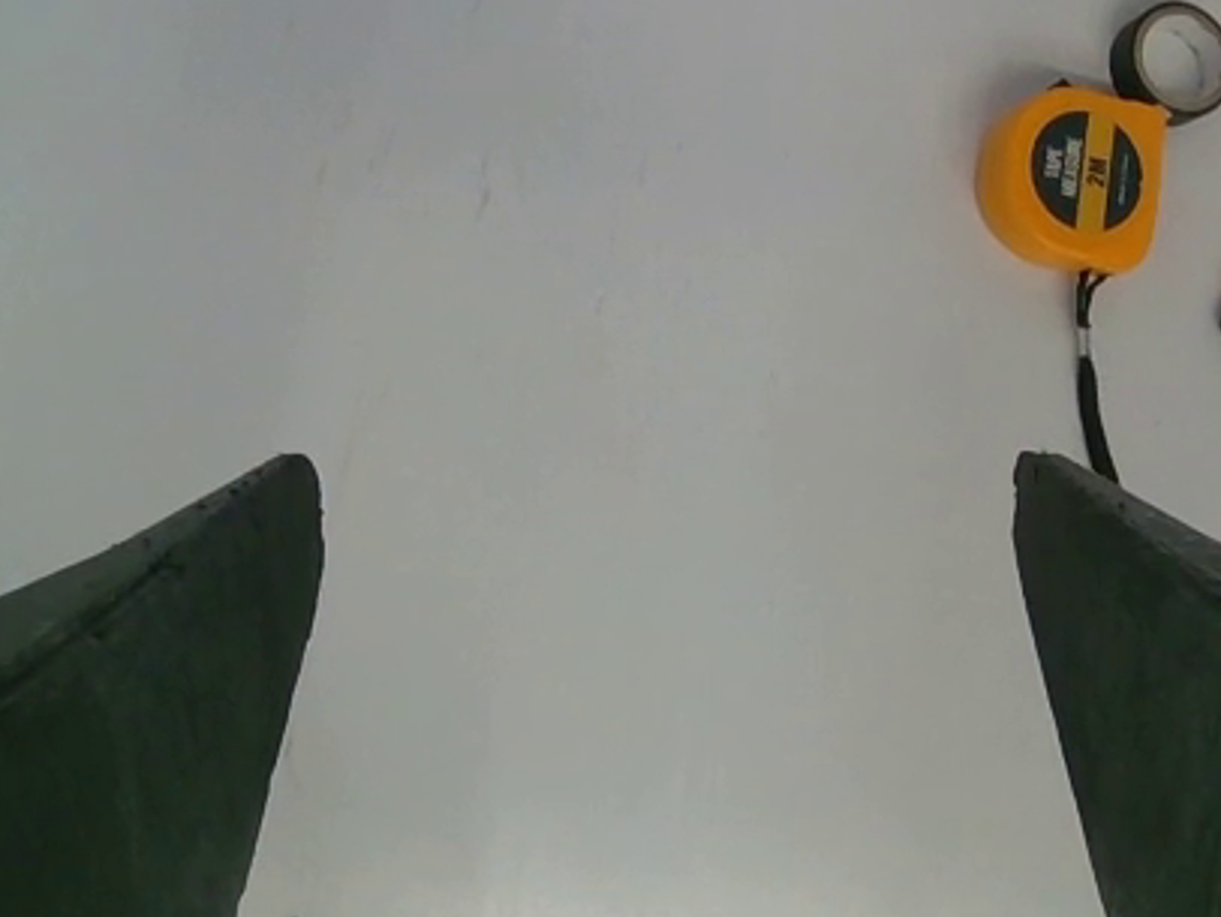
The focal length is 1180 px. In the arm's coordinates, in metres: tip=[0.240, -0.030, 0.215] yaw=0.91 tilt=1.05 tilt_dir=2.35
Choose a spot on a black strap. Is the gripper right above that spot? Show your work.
Black strap: at (1090, 278)
Spot straight below the gripper: (531, 508)
Offset right in the image: about 0.184 m
Offset up in the image: about 0.075 m
Image right, in the arm's axes = (cos(yaw), sin(yaw)) = (cos(0.91), sin(0.91)) = (0.614, 0.790)
Image up, in the arm's axes = (-sin(yaw), cos(yaw)) = (-0.790, 0.614)
Move = offset right * image right + offset up * image up = 0.184 * (0.614, 0.790) + 0.075 * (-0.790, 0.614) = (0.054, 0.191) m
Goal = tip + move = (0.240, -0.030) + (0.054, 0.191) = (0.294, 0.161) m
Length of the move = sqrt(0.054^2 + 0.191^2) = 0.198 m
Lined up (within 0.02 m)? 0.198 >= 0.02, so no
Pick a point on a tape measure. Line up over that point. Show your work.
Tape measure: at (1072, 169)
Spot straight below the gripper: (531, 508)
Offset right in the image: about 0.172 m
Offset up in the image: about 0.107 m
Image right, in the arm's axes = (cos(yaw), sin(yaw)) = (cos(0.91), sin(0.91)) = (0.614, 0.790)
Image up, in the arm's axes = (-sin(yaw), cos(yaw)) = (-0.790, 0.614)
Move = offset right * image right + offset up * image up = 0.172 * (0.614, 0.790) + 0.107 * (-0.790, 0.614) = (0.021, 0.202) m
Goal = tip + move = (0.240, -0.030) + (0.021, 0.202) = (0.261, 0.172) m
Length of the move = sqrt(0.021^2 + 0.202^2) = 0.203 m
Lined up before moving (within 0.02 m)? 0.203 >= 0.02, so no
